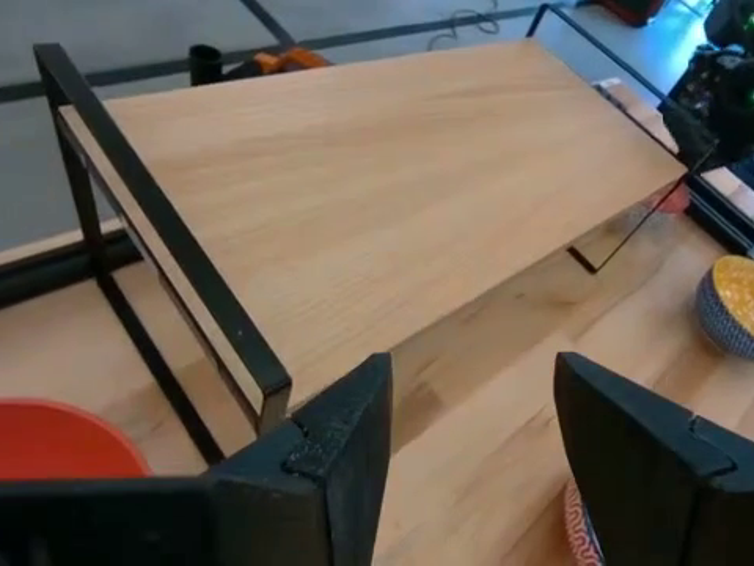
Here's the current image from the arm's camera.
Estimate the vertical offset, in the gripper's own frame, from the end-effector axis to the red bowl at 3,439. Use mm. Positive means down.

104

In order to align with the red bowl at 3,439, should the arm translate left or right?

left

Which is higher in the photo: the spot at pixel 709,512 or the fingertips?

the fingertips

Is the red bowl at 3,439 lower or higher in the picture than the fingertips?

lower

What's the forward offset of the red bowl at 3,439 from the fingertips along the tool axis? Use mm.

117

